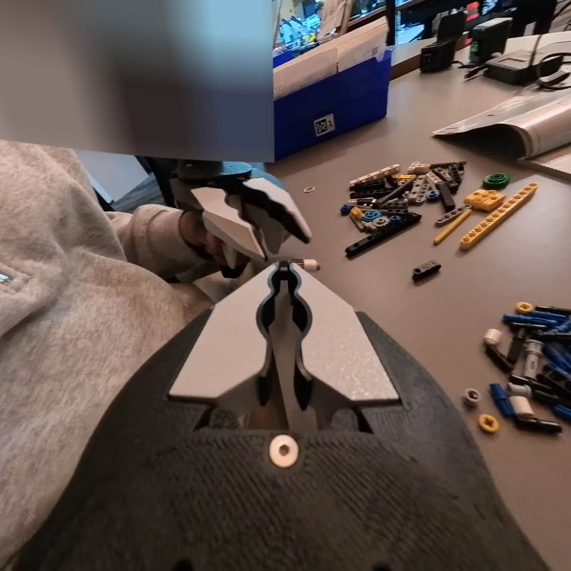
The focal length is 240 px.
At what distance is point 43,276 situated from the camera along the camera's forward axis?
0.541 ft

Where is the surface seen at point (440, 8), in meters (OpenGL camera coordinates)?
(1.241, 2.214, -1.917)

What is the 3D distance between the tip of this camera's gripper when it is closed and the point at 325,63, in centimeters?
47.1

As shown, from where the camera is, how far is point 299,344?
0.263 ft

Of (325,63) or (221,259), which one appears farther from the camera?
(325,63)

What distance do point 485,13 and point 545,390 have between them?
335.4 centimetres

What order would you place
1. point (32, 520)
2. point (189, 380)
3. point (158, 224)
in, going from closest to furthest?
point (189, 380) < point (32, 520) < point (158, 224)

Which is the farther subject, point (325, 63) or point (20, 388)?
point (325, 63)

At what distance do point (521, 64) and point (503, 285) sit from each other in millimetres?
489

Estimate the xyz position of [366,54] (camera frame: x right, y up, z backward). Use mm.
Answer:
(143, 410, -425)

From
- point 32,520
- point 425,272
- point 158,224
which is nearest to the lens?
point 32,520

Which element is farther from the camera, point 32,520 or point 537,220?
point 537,220

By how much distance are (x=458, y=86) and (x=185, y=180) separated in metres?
0.607

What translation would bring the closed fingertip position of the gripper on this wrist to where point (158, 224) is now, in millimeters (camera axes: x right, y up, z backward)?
(-154, 59, -136)

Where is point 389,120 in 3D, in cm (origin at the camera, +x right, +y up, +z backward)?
(20.9, 33.2, -48.2)

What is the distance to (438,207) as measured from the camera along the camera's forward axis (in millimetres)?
258

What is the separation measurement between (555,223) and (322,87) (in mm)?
434

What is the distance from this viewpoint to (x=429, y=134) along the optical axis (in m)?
0.384

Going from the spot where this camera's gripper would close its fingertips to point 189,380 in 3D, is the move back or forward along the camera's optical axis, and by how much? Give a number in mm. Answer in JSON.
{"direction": "back", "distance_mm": 84}

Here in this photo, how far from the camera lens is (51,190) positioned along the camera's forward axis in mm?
192

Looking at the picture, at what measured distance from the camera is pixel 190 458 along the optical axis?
0.049 metres

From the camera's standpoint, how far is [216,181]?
0.729ft

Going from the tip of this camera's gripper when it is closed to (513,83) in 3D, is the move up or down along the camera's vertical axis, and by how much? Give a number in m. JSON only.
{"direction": "up", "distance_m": 0.328}

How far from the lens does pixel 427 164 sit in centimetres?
30.7

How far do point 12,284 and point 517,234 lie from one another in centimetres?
36.9

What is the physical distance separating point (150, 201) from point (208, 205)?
11.965 ft

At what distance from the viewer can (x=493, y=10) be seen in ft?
5.971
